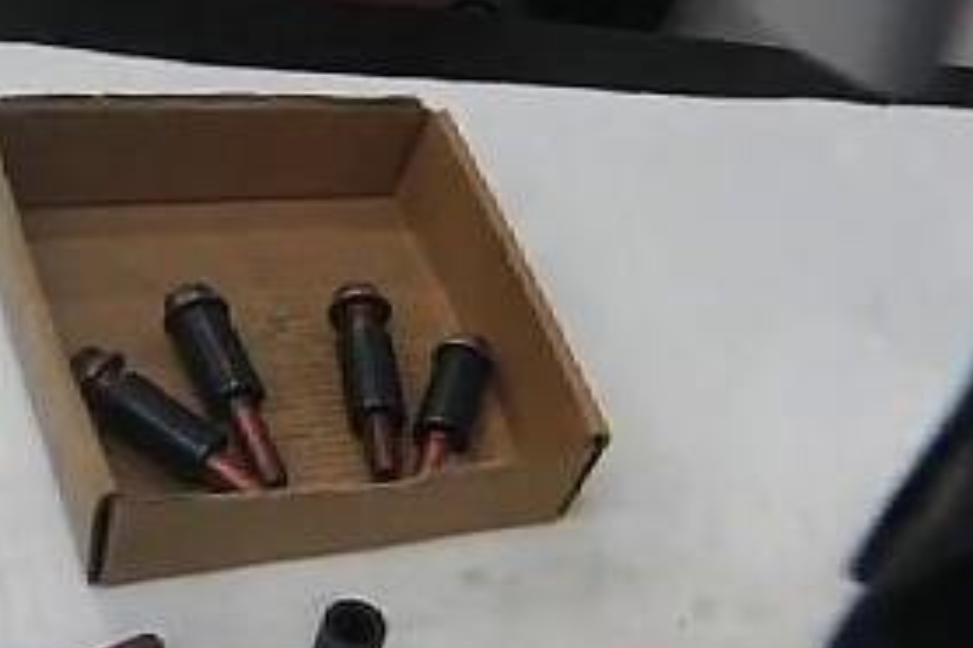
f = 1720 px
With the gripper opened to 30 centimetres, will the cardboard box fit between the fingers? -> yes
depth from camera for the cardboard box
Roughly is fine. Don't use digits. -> fifty-seven centimetres
